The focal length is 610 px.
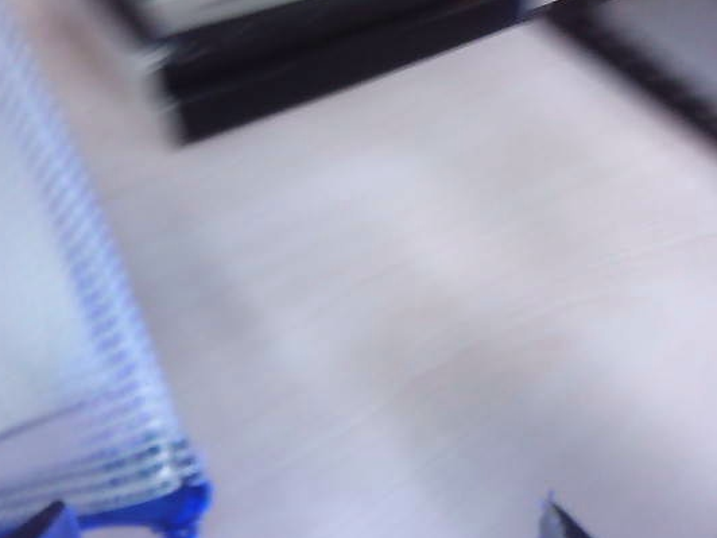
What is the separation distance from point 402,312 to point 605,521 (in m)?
0.12

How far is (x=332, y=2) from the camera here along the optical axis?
38.0 cm

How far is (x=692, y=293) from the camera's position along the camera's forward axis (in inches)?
12.37

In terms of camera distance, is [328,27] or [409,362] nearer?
[409,362]

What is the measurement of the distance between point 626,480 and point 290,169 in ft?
0.76

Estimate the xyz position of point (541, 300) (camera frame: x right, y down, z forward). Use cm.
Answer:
(9.2, 1.6, 30.8)

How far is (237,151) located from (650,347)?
24.6 centimetres

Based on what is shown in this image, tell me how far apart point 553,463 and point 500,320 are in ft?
0.24

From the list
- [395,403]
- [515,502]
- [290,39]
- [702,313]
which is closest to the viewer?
[515,502]

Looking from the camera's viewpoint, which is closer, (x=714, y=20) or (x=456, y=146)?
(x=456, y=146)

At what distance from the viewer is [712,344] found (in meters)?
0.30

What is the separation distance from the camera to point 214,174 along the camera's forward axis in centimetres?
34.8

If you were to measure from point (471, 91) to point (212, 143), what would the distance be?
17.2 centimetres

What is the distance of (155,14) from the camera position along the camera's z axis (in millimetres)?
339

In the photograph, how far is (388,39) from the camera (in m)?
0.40

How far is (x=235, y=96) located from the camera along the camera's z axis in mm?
362

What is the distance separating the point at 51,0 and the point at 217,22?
6.73 inches

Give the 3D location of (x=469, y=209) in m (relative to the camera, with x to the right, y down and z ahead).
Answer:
(0.062, -0.033, 0.343)

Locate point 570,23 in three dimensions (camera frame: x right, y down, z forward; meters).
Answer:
(0.158, -0.182, 0.458)

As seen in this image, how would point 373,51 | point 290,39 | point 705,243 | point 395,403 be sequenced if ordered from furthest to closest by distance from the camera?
point 373,51 → point 290,39 → point 705,243 → point 395,403

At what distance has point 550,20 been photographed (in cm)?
46.1

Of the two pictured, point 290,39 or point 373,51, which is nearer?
point 290,39

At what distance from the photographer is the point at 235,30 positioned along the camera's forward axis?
1.159 ft
